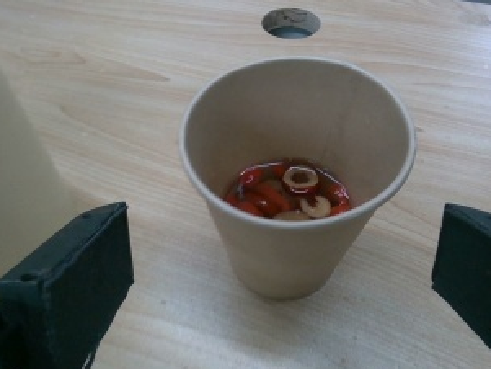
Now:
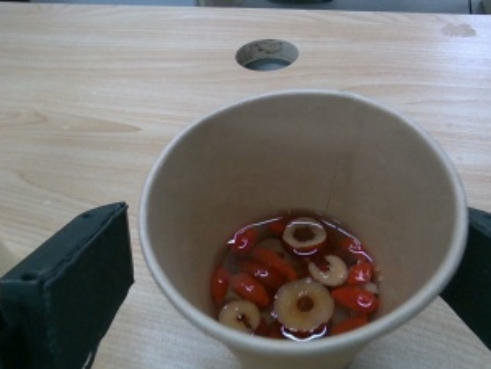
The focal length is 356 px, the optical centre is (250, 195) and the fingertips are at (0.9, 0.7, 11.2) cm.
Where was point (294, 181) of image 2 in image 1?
[297, 132]
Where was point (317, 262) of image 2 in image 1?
[308, 199]
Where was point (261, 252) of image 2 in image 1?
[264, 188]
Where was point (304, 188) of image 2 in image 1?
[304, 139]
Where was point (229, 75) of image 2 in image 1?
[253, 39]
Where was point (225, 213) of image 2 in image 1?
[240, 152]
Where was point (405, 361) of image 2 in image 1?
[366, 288]
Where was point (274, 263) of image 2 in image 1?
[273, 197]
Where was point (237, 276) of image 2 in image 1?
[242, 203]
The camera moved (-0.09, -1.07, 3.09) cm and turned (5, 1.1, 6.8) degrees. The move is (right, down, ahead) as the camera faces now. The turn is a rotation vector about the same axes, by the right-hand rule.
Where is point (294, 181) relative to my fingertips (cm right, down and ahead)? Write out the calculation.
Same point in image 1: (297, 132)
Lens distortion: small
With the camera's turn undone = (297, 132) rotated by (-5, -1.1, -6.8) degrees = (284, 159)
Disparity in y = 159 - 181 = -22 px
Pixels from centre = 159 - 195 = -36 px
Depth = (focal length * move down - pixels from centre * move ahead) / disparity = (356 * (-1.07) - (-36) * 3.09) / (-22) = (-380.92 - (-111.24)) / (-22) = -269.68 / (-22) = 12.3 cm
Right of the camera = (x - centre x) * depth / focal length = (294 - 250) * 12.3 / 356 = 1.5 cm
Down from the camera = (y - centre y) * depth / focal length = (181 - 195) * 12.3 / 356 = -0.5 cm
Offset = (right, down, depth) - fingertips = (1.5, -0.5, 12.3) - (0.9, 0.7, 11.2) = (0.6, -1.2, 1.1) cm
If I closed now, would that point be between the fingertips? maybe
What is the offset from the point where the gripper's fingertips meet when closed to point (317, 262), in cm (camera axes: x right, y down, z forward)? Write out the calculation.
Same point in image 1: (308, 199)
Lens distortion: small
With the camera's turn undone = (308, 199) rotated by (-5, -1.1, -6.8) degrees = (303, 224)
Disparity in y = 224 - 262 = -38 px
Pixels from centre = 224 - 195 = 29 px
Depth = (focal length * move down - pixels from centre * move ahead) / disparity = (356 * (-1.07) - 29 * 3.09) / (-38) = (-380.92 - 89.61) / (-38) = -470.53 / (-38) = 12.4 cm
Right of the camera = (x - centre x) * depth / focal length = (317 - 250) * 12.4 / 356 = 2.3 cm
Down from the camera = (y - centre y) * depth / focal length = (262 - 195) * 12.4 / 356 = 2.3 cm
Offset = (right, down, depth) - fingertips = (2.3, 2.3, 12.4) - (0.9, 0.7, 11.2) = (1.4, 1.6, 1.2) cm
If I closed now, would that point be between the fingertips? no
